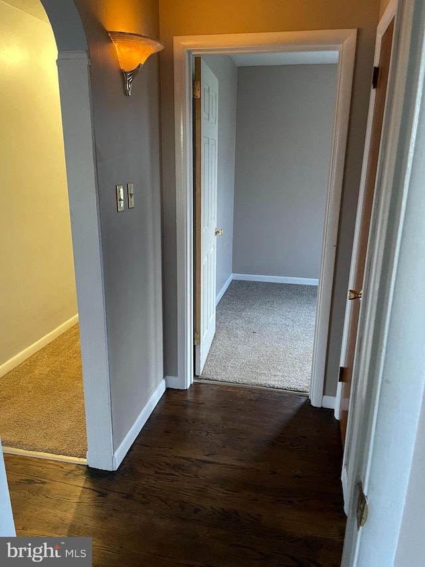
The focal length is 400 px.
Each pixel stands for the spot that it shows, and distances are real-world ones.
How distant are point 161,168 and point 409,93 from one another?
2.01m

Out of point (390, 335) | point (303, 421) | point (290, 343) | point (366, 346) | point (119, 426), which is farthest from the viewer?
point (290, 343)

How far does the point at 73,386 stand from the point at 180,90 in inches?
79.3

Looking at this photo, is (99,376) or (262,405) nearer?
(99,376)

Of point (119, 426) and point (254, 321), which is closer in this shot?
point (119, 426)

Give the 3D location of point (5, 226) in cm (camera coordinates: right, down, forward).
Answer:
(-145, -40, 279)

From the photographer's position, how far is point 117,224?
1.86 metres

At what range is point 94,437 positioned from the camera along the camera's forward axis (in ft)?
6.43

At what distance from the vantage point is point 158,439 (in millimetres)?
2242

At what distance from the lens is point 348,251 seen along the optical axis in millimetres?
2305

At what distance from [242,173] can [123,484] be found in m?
3.87

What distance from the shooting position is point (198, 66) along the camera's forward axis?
238 centimetres

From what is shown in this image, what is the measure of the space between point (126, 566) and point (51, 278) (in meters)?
2.41

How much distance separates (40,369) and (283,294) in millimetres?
2856

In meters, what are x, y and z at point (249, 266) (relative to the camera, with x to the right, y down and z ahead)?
(0.48, -0.23, 5.23)

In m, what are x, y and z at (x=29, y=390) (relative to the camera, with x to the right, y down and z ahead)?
(-1.22, 0.71, 2.67)

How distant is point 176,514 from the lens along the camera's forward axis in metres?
1.76

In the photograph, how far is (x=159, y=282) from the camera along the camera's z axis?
2479mm

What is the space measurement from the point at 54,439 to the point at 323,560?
4.84 ft

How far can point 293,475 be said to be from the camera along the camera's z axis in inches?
78.4

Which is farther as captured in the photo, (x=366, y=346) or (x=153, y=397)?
(x=153, y=397)

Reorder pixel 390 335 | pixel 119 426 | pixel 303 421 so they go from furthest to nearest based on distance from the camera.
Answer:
pixel 303 421
pixel 119 426
pixel 390 335

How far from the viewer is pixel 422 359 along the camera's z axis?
0.53 metres
